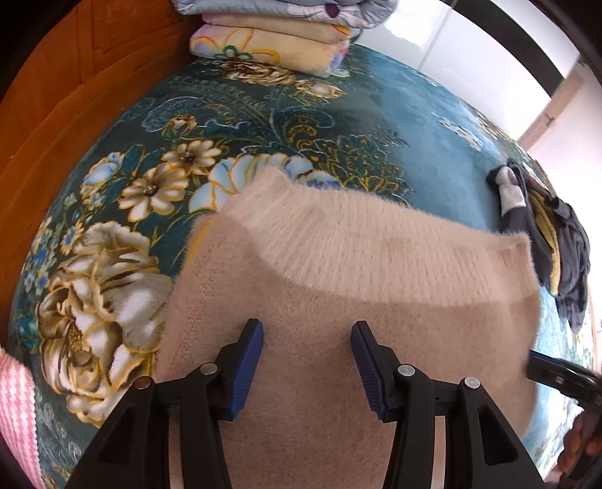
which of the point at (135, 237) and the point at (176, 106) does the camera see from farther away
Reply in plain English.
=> The point at (176, 106) is further away.
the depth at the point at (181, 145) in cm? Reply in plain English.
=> It's roughly 26.0 cm from the lens.
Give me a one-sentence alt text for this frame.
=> Black gripper fingers reach toward a fuzzy beige knit garment lying on a bed.
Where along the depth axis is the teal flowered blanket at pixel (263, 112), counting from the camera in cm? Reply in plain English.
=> Approximately 31.9 cm.
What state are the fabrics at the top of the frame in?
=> Folded and stacked
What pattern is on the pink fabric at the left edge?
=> Pink and white checks
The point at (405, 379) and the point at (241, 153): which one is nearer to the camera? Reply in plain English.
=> The point at (405, 379) is closest.
